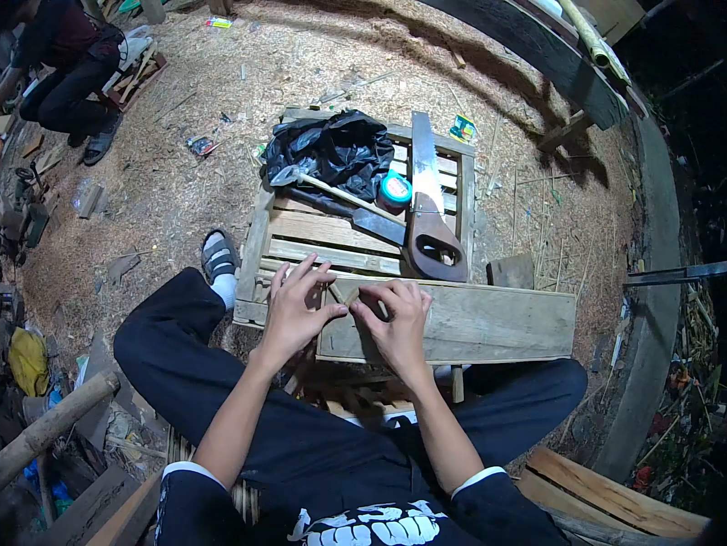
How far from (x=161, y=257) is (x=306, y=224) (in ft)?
2.081

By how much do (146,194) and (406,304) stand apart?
3.247 feet

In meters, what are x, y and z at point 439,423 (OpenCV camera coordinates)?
(0.109, 0.210, 0.342)

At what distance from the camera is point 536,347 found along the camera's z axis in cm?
44.0

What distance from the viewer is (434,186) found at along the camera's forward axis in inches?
18.68

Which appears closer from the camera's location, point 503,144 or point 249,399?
point 249,399

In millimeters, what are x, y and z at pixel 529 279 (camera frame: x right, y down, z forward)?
(615, 19, 908)

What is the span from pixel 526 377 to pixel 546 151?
106.6cm

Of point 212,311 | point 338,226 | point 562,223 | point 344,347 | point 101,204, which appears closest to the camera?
point 344,347

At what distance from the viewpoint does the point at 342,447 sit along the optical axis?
16.66 inches

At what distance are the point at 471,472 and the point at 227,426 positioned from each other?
356mm

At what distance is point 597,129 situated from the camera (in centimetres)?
119.8

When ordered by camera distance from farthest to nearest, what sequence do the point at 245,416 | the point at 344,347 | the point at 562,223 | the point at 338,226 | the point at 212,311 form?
the point at 562,223, the point at 212,311, the point at 338,226, the point at 344,347, the point at 245,416

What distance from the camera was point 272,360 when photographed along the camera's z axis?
0.339 meters

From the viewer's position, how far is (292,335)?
35.2 cm

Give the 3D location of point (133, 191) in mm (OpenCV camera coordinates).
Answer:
(-855, -316, 751)

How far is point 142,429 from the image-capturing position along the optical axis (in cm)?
62.8

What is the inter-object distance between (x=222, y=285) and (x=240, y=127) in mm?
573

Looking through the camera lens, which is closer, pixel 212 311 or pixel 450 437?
pixel 450 437

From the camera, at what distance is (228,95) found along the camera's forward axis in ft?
2.733

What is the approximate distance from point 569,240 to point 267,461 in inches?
53.63

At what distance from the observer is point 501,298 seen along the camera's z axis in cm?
43.7

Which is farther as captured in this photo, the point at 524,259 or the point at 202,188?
the point at 524,259
